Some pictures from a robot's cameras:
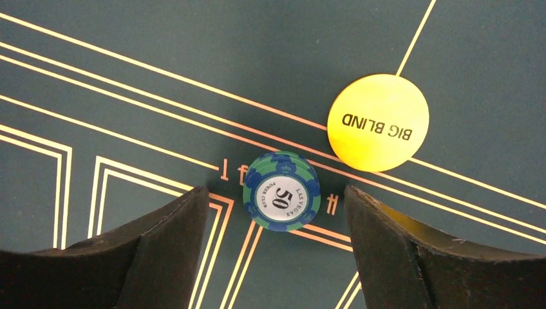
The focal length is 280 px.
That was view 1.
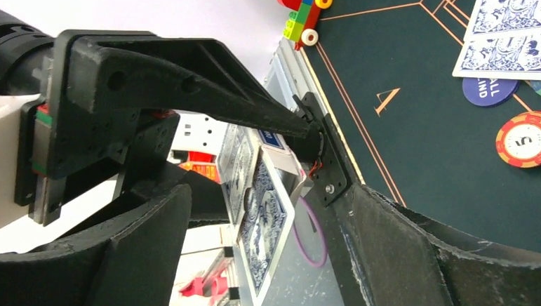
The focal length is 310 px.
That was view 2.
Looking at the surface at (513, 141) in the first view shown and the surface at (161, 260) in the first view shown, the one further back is the surface at (513, 141) in the first view shown.
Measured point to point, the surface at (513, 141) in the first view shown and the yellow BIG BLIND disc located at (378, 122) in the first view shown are 7.0cm apart.
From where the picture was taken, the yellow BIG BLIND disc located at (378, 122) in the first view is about 13.3cm away.
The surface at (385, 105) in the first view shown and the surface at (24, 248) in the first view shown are 23.1cm apart.
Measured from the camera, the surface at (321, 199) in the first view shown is 15.4cm away.
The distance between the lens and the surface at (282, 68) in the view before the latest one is 13.0cm.
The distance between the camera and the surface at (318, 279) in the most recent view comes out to 47.1cm.
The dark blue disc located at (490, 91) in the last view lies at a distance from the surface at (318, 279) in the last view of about 34.6cm.
